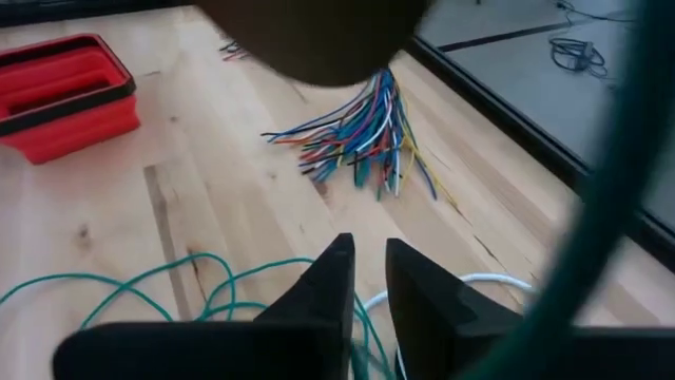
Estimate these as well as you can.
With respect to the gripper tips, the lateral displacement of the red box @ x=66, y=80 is 294mm to the left.
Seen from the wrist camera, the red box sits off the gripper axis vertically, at 40mm up.
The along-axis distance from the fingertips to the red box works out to 272mm.
